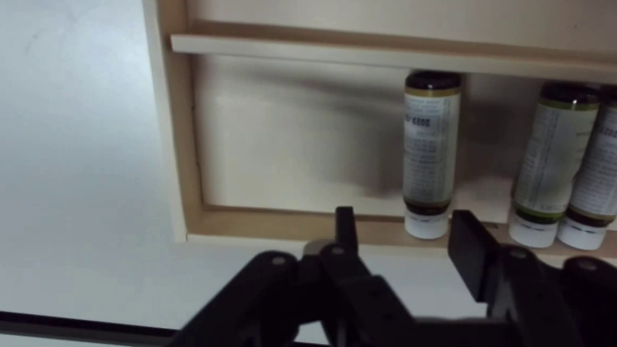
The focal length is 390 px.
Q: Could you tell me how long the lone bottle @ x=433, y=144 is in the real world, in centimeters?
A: 8.1 cm
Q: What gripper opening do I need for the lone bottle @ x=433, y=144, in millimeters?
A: 24 mm
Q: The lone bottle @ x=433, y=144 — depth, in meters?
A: 0.175 m
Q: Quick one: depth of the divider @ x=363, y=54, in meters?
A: 0.159 m
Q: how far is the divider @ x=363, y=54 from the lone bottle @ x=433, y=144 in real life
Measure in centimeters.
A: 5.0 cm
